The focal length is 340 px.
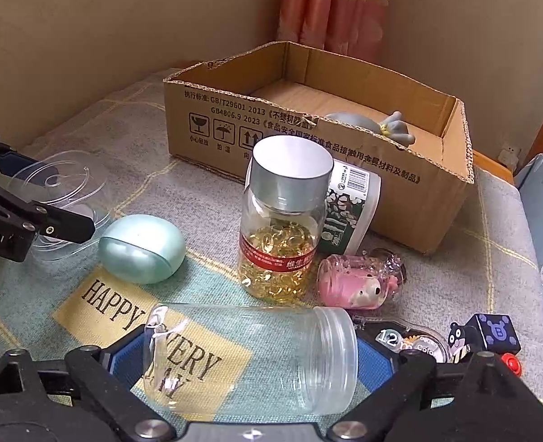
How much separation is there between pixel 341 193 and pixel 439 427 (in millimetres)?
159

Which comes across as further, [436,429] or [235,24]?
[235,24]

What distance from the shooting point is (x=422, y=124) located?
408 millimetres

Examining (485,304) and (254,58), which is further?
(254,58)

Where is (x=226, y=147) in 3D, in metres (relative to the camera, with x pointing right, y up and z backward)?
(-0.036, 0.060, -0.270)

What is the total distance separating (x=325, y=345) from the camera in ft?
0.374

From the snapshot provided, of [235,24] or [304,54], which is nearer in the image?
[304,54]

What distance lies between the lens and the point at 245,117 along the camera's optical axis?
0.244 m

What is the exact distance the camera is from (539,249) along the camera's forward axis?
71.8 centimetres

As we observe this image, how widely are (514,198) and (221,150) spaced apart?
372mm

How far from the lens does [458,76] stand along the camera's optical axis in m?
1.095

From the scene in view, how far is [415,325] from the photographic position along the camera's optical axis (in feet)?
0.662

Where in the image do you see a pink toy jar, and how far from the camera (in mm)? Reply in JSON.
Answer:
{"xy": [358, 283], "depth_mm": 192}

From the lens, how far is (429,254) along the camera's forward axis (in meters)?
0.253

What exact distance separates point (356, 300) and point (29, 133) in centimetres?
38.9

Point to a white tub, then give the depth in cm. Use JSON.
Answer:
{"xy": [348, 211], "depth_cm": 20.0}

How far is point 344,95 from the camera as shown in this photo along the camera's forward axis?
17.14 inches

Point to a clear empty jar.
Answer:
(250,364)

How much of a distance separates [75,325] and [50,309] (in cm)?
2.4

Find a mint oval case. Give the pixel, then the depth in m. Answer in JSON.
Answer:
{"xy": [141, 248], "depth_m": 0.193}

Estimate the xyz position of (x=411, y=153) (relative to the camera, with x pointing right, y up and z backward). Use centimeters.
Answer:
(9.2, 4.5, -20.3)

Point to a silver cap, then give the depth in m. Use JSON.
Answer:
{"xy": [291, 179], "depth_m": 0.146}
